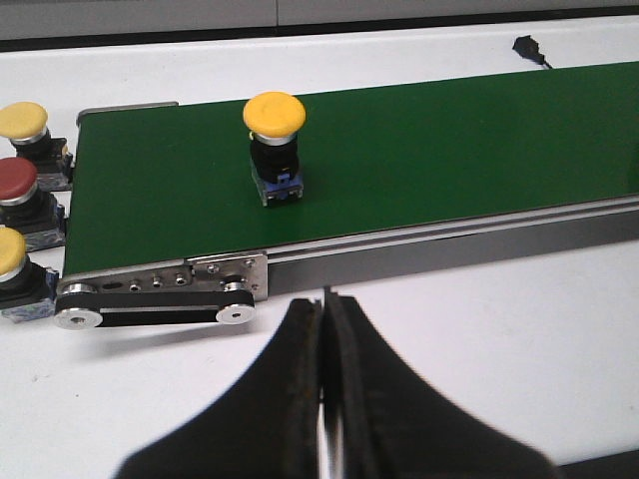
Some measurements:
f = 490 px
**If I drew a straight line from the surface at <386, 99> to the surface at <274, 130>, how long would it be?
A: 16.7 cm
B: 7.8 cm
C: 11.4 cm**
A

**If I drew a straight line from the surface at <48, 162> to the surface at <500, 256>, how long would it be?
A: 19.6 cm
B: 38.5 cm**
B

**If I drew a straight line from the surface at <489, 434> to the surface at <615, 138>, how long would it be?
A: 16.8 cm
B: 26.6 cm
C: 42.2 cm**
C

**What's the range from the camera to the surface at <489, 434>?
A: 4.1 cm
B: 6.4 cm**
B

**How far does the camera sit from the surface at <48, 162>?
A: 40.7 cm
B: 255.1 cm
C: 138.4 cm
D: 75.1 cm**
A

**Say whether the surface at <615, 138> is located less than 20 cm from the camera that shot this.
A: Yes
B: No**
B

